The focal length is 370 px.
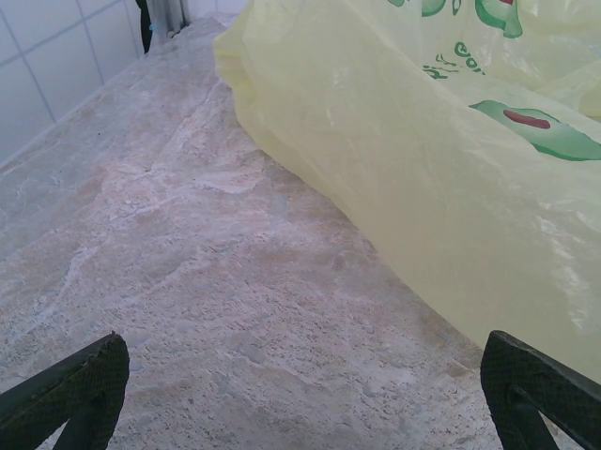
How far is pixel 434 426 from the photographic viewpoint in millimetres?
131

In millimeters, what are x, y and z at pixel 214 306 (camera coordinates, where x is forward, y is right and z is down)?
(163, -38, 35)

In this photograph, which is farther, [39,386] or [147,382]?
[147,382]

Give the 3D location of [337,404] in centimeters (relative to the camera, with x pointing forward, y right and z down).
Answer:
(13.5, 1.4, 6.6)

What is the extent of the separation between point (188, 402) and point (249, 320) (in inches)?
1.56

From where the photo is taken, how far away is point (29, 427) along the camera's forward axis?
0.203ft

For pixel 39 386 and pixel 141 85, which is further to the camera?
pixel 141 85

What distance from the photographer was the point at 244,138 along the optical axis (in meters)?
0.261

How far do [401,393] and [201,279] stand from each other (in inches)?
3.90

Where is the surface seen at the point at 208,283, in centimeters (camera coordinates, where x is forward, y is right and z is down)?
(17.1, -4.3, 2.6)

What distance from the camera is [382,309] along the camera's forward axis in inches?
6.49

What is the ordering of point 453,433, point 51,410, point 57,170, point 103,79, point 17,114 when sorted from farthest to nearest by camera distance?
point 103,79, point 17,114, point 57,170, point 453,433, point 51,410

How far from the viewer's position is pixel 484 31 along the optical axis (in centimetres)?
29.0

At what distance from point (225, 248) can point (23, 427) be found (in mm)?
129

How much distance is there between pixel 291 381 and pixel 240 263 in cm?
6.3

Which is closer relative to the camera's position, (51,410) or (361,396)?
(51,410)

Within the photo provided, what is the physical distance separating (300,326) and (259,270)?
3.6 cm

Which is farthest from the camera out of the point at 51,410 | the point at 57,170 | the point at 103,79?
the point at 103,79

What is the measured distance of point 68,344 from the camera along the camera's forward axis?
148 mm

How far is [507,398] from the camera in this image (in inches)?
3.25

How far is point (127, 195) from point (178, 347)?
0.106m

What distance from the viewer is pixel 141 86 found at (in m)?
0.314

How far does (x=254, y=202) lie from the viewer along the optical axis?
0.697 feet
